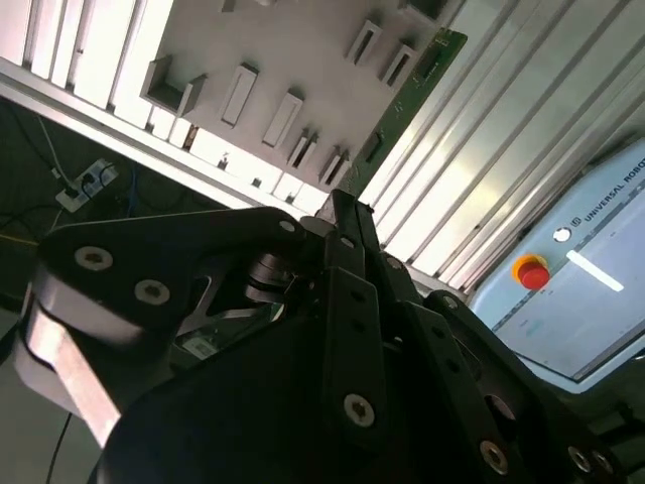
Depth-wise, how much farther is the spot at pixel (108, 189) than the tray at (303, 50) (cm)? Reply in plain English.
How much farther the spot at pixel (108, 189) is than the tray at (303, 50) from the camera: 96.1 centimeters.
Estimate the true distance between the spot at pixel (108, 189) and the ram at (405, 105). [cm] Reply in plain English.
The vector from the spot at pixel (108, 189) to the ram at (405, 105) has a length of 136.5 centimeters.
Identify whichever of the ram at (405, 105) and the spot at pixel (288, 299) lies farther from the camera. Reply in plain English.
Between the ram at (405, 105) and the spot at pixel (288, 299), the object deeper in the scene is the ram at (405, 105).
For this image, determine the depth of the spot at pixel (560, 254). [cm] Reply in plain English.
Looking through the camera, the spot at pixel (560, 254) is about 42.3 centimeters away.
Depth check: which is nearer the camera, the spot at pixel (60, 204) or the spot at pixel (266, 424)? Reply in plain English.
Of the spot at pixel (266, 424) and the spot at pixel (60, 204), the one nearer the lens is the spot at pixel (266, 424).
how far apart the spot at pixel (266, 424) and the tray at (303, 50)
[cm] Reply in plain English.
The spot at pixel (266, 424) and the tray at (303, 50) sit about 35.0 centimeters from each other.
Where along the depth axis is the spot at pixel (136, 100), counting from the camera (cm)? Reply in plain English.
The scene depth at the spot at pixel (136, 100) is 38.4 centimeters.
